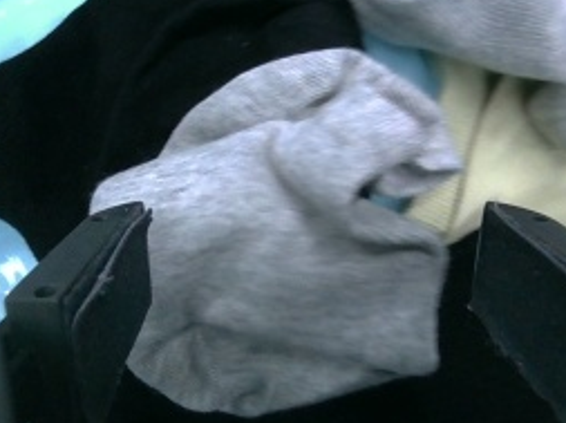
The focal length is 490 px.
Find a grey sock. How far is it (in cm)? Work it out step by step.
Position in the image: (296, 274)
Edge pixels: (249, 73), (324, 396)
Size in pixels = √((324 − 249)² + (396 − 73)²) = 332 px
Real size ≈ 7.2 cm
Depth = focal length × real size / size in pixels = 490 × 7.2 / 332 = 10.6 cm
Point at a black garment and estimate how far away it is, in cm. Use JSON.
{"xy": [215, 3], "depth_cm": 13.5}
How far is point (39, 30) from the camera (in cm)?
15.4
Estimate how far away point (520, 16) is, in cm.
11.2
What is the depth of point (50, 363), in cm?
6.4
